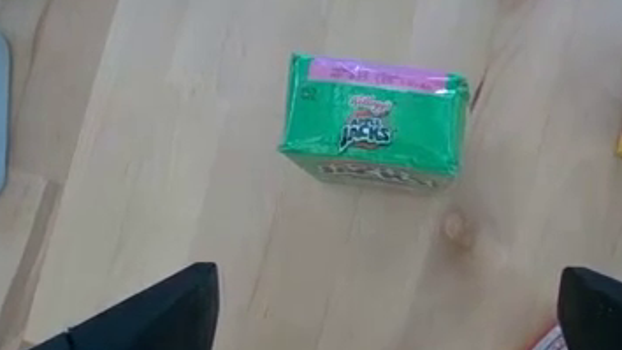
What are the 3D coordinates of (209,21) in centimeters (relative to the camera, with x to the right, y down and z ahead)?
(-6.4, -9.7, 36.7)

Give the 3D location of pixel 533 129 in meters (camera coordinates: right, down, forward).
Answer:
(0.130, -0.027, 0.328)

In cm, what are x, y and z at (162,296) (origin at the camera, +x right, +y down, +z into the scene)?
(-2.3, 1.9, 8.9)

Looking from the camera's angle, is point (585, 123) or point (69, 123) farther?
point (69, 123)

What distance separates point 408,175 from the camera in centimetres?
24.6

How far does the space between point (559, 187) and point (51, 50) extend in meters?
0.334

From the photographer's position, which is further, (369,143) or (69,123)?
(69,123)

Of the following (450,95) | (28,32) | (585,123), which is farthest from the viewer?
(28,32)

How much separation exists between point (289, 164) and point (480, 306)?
0.466 ft

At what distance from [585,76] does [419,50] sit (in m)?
0.098

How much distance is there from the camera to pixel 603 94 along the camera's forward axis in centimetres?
32.2

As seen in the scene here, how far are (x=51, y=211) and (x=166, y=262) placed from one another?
0.281 feet

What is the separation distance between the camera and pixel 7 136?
386 millimetres

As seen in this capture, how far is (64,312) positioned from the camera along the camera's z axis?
1.218 ft

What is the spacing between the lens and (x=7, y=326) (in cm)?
37.8

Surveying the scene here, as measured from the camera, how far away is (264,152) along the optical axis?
13.97 inches

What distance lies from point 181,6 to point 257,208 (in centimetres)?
13.9

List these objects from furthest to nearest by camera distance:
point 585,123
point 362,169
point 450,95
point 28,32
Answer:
point 28,32, point 585,123, point 362,169, point 450,95

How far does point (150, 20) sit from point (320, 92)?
7.76 inches

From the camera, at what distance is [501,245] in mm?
326

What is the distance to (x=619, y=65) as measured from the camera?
1.054 feet

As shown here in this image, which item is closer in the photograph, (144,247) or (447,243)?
(447,243)

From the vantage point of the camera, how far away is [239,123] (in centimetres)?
35.9
